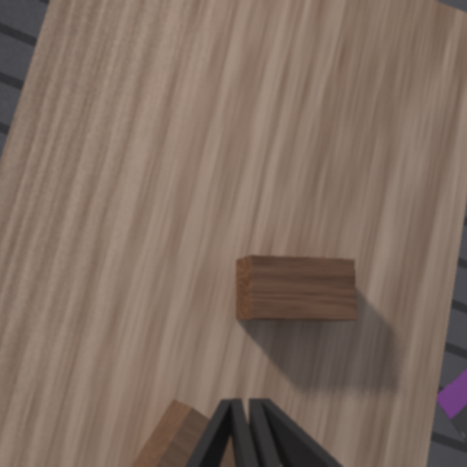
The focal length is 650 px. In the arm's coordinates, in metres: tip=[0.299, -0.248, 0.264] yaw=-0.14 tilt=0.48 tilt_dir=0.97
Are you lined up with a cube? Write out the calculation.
Cube: at (177, 439)
Where the gripper would land: (91, 358)
Gap right in the picture ≈ 0.032 m
Gap up in the picture ≈ -0.033 m
Picture right, in the arm's axes = (cos(yaw), sin(yaw)) = (cos(-0.14), sin(-0.14)) = (0.990, -0.140)
Picture up, in the arm's axes = (-sin(yaw), cos(yaw)) = (0.140, 0.990)
Move = gap right * picture right + gap up * picture up = 0.032 * (0.990, -0.140) + (-0.033) * (0.140, 0.990) = (0.027, -0.037) m
Goal = tip + move = (0.299, -0.248) + (0.027, -0.037) = (0.326, -0.285) m
Distance to move = sqrt(0.027^2 + (-0.037)^2) = 0.046 m
Lined up (within 0.02 m)? 0.046 >= 0.02, so no
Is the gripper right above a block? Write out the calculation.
Block: at (295, 288)
Where the gripper would land: (91, 358)
Gap right in the picture ≈ 0.094 m
Gap up in the picture ≈ 0.031 m
Picture right, in the arm's axes = (cos(yaw), sin(yaw)) = (cos(-0.14), sin(-0.14)) = (0.990, -0.140)
Picture up, in the arm's axes = (-sin(yaw), cos(yaw)) = (0.140, 0.990)
Move = gap right * picture right + gap up * picture up = 0.094 * (0.990, -0.140) + 0.031 * (0.140, 0.990) = (0.097, 0.018) m
Goal = tip + move = (0.299, -0.248) + (0.097, 0.018) = (0.396, -0.230) m
Distance to move = sqrt(0.097^2 + 0.018^2) = 0.099 m
Lined up (within 0.02 m)? 0.099 >= 0.02, so no
